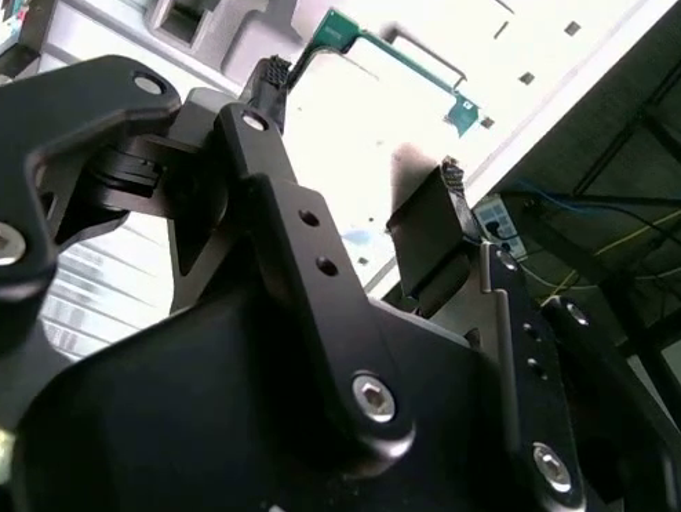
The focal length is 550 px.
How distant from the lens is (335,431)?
6.4 cm

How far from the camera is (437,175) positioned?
160 millimetres

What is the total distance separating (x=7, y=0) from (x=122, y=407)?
13.24 inches

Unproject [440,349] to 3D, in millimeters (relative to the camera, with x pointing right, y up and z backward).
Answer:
(18, -17, -97)

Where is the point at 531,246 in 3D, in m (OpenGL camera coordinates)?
(0.527, 0.026, -1.543)

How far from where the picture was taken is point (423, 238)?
15.5 centimetres

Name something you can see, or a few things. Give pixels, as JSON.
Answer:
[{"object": "thin green memory stick", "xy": [403, 60]}]

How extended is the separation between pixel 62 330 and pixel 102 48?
12.40 inches

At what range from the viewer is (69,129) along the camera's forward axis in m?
0.084

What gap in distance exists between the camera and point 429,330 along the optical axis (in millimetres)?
100

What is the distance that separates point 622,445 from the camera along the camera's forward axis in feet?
0.348

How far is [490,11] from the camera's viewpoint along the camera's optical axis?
342mm

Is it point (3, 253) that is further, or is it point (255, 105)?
point (255, 105)

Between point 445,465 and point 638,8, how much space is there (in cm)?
37.9

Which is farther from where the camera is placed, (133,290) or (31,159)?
(133,290)

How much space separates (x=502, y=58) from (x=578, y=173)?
3.666 feet

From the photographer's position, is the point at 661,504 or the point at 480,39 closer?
the point at 661,504

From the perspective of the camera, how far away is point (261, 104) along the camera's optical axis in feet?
0.422
